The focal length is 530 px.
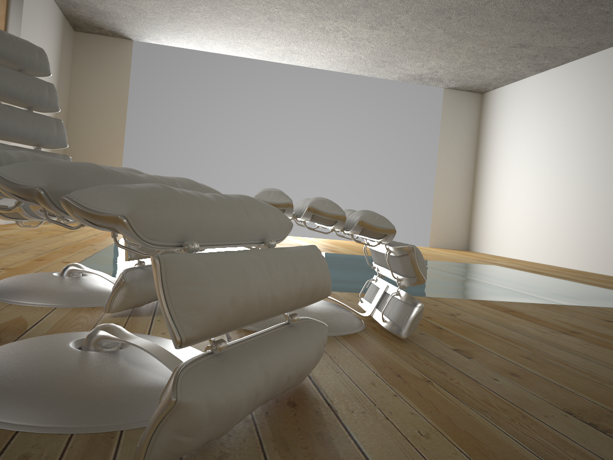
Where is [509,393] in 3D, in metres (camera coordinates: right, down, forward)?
(0.47, 0.41, 1.22)

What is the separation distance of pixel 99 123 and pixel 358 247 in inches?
150

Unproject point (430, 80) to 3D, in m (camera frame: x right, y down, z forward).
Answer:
(1.81, -1.95, 7.77)

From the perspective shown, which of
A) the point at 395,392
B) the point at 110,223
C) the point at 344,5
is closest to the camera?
the point at 110,223

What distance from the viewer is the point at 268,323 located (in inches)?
64.0

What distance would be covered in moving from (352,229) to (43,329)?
0.91 metres

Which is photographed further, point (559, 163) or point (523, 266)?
point (559, 163)

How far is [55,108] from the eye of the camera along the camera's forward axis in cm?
224

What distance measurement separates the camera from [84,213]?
0.74 meters

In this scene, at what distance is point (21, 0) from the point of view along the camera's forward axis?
490 centimetres

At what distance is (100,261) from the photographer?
2.90 m

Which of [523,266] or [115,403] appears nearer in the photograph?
[115,403]

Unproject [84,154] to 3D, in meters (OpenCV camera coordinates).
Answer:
(-2.93, -0.78, 7.02)

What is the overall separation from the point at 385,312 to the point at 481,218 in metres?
6.64

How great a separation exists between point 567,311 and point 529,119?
16.5ft

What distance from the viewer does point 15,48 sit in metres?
2.06

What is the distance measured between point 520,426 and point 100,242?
11.6ft

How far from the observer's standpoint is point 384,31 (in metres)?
5.91

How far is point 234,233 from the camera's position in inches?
39.0

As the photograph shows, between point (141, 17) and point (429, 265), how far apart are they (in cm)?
432

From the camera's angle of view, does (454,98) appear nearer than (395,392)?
No

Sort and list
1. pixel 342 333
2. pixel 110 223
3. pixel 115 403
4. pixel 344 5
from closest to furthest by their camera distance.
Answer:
pixel 110 223, pixel 115 403, pixel 342 333, pixel 344 5

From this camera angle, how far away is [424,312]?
7.23 feet
